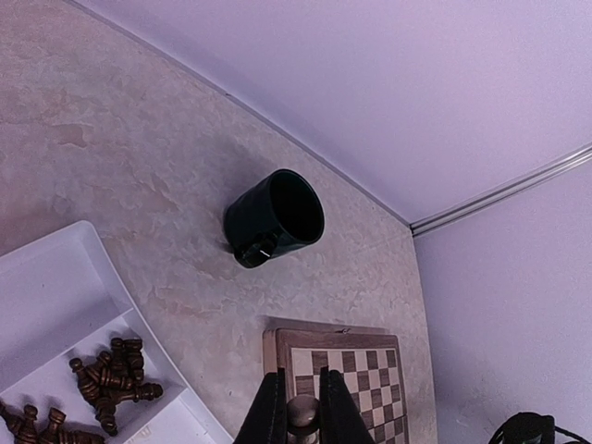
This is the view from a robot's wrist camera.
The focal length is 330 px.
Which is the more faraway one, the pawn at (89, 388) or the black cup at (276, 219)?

the black cup

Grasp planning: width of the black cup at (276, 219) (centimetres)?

around 7.8 centimetres

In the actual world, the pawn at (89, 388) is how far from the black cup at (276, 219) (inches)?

around 9.0 inches

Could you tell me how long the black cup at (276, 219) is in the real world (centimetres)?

around 11.5 centimetres

